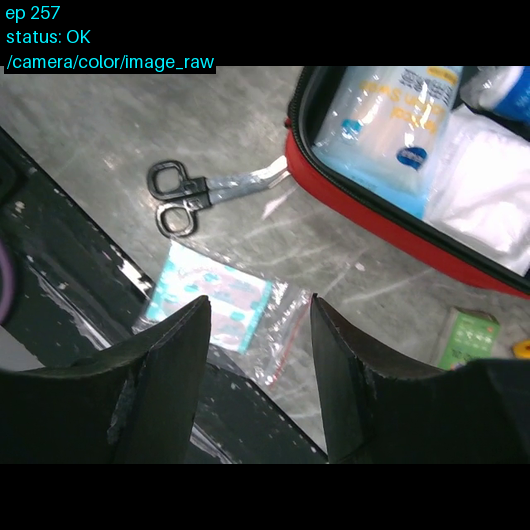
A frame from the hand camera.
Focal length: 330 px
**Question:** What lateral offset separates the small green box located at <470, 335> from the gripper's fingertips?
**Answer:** right 16 cm

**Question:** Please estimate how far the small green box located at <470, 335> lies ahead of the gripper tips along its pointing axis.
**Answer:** approximately 4 cm

